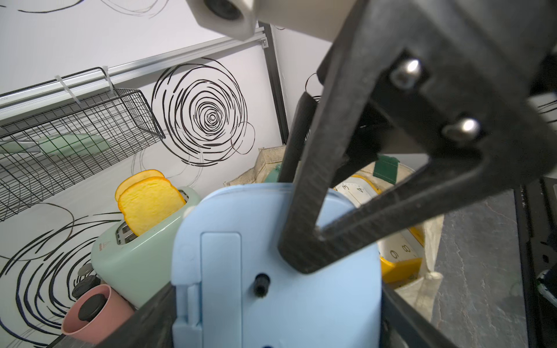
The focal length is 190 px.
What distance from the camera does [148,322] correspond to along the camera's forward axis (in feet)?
0.197

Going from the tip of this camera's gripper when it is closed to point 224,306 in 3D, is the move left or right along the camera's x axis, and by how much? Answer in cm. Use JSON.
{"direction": "left", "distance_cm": 2.1}

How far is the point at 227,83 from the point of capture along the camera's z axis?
0.663m

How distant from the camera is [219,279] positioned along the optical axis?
0.080 metres

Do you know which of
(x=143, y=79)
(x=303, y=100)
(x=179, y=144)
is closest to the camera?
(x=303, y=100)

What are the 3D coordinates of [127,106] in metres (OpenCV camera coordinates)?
(-0.347, -0.151, 0.451)

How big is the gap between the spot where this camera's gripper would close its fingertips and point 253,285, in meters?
0.020

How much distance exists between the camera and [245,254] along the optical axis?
0.263 feet

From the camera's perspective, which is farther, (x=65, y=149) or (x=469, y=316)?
(x=65, y=149)

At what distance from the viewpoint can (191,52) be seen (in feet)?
1.739

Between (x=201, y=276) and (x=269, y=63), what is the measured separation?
32.20 inches

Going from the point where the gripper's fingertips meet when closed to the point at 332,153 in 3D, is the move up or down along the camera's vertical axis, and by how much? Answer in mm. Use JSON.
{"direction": "up", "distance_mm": 57}

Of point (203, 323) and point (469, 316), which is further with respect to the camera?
point (469, 316)

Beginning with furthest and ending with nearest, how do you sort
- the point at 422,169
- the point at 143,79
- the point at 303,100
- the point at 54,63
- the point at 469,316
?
the point at 143,79, the point at 54,63, the point at 469,316, the point at 303,100, the point at 422,169

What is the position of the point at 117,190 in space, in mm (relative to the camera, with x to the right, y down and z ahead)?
(-327, 29, 401)

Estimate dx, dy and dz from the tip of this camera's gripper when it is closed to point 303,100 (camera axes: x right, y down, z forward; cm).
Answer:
(1.8, -9.7, 3.5)

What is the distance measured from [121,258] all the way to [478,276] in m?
0.648

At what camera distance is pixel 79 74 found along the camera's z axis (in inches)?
15.06

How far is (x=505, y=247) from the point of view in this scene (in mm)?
374

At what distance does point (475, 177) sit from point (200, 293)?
102 millimetres

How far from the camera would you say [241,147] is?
0.763 metres

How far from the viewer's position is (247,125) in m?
0.764

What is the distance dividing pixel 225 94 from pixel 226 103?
2.8cm

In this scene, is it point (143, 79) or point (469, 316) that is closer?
point (469, 316)

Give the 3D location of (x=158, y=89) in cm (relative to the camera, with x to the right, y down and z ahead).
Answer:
(-31.5, -21.6, 51.9)

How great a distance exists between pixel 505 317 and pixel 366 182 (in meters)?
0.285

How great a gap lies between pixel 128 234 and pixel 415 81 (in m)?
0.507
